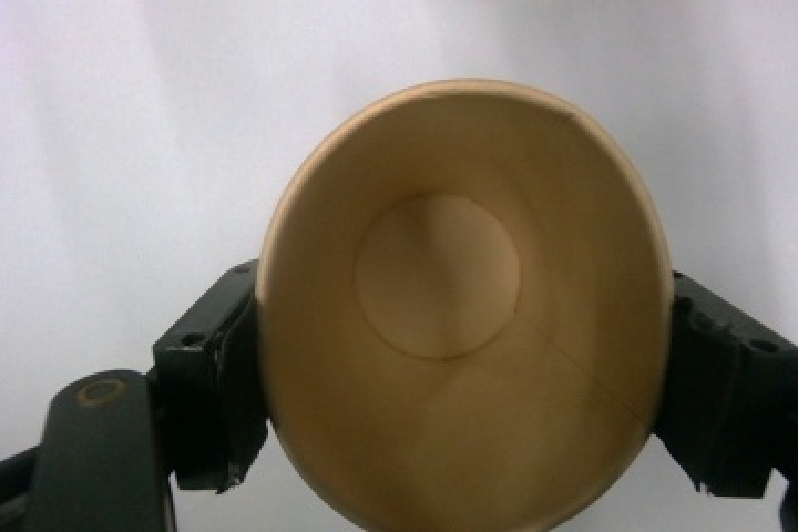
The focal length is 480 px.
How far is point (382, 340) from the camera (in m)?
0.153
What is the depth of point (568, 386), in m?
0.098
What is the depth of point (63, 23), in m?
0.159
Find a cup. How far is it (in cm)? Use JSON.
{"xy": [464, 309], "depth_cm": 15.5}
